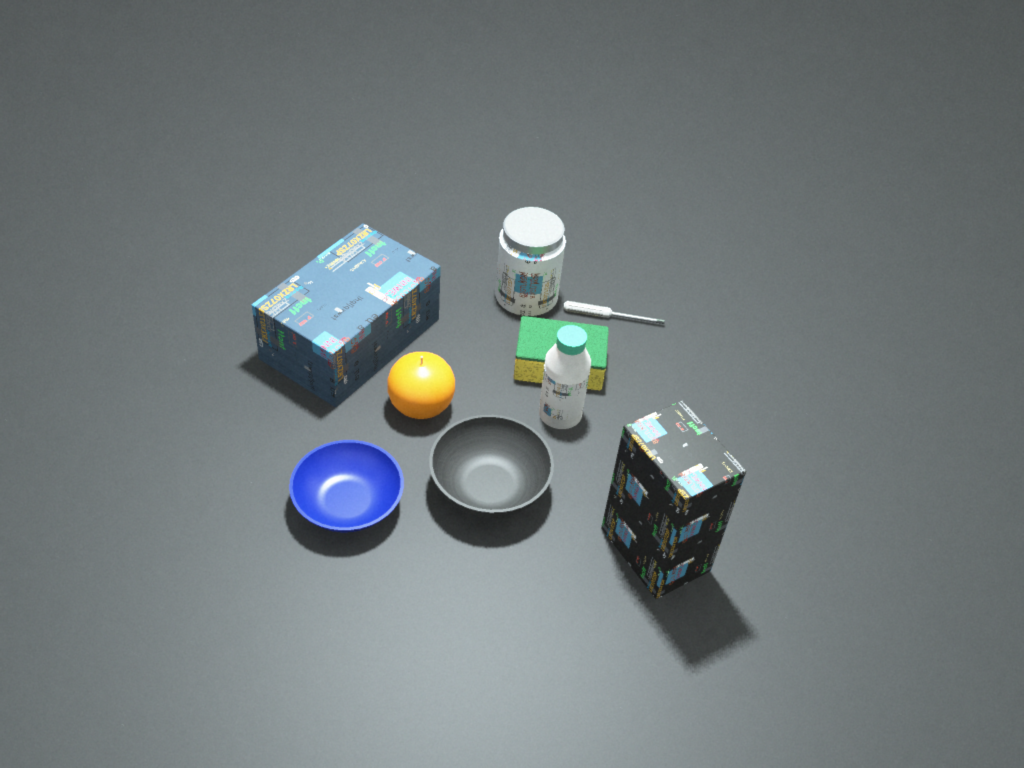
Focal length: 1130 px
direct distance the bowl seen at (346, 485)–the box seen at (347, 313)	0.18 metres
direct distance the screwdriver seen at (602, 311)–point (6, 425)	0.66 metres
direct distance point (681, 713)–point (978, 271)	0.76 metres
